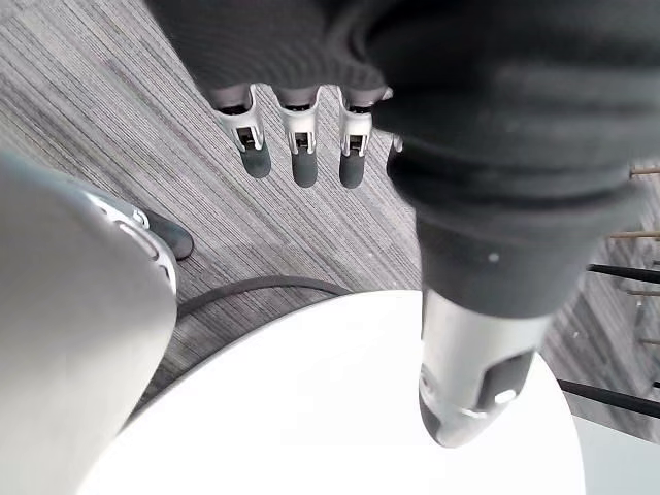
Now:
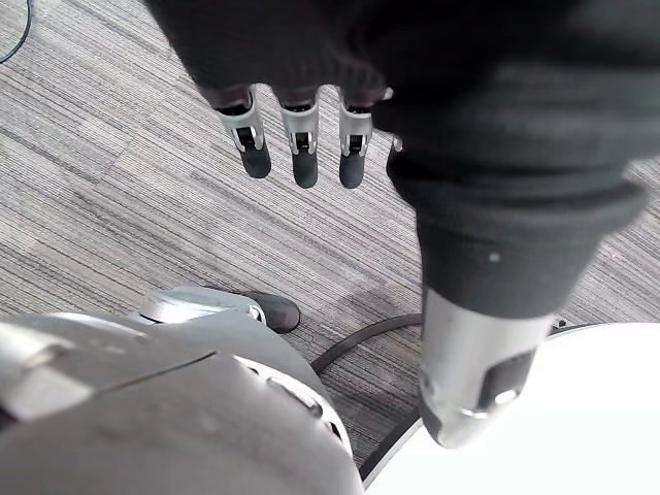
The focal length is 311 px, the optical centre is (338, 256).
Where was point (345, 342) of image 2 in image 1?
[233, 287]
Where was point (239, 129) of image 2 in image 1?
on the gripper
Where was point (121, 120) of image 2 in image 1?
out of view
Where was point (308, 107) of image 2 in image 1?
on the gripper
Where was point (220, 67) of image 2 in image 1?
on the gripper
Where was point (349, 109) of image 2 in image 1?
on the gripper
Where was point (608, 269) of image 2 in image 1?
hidden
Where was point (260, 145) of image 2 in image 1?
on the gripper
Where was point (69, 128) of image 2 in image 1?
out of view
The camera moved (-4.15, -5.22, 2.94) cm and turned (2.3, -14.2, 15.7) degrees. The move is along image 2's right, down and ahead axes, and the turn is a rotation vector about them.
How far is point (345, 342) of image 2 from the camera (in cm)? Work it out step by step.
Same point in image 1: (233, 287)
Lens distortion: small
Corrected for the turn = (233, 287) rotated by (-2.3, 14.2, -15.7) degrees = (326, 314)
Parallax in y = 314 - 342 = -28 px
Pixels from centre = 314 - 256 = 58 px
Depth = (focal length * move down - pixels from centre * move ahead) / parallax = (311 * (-5.22) - 58 * 2.94) / (-28) = (-1623.42 - 170.52) / (-28) = -1793.94 / (-28) = 64.1 cm
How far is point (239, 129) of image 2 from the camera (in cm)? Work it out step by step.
Same point in image 1: it moves with the camera, so can't triangulate
Depth ≈ 15.3 cm
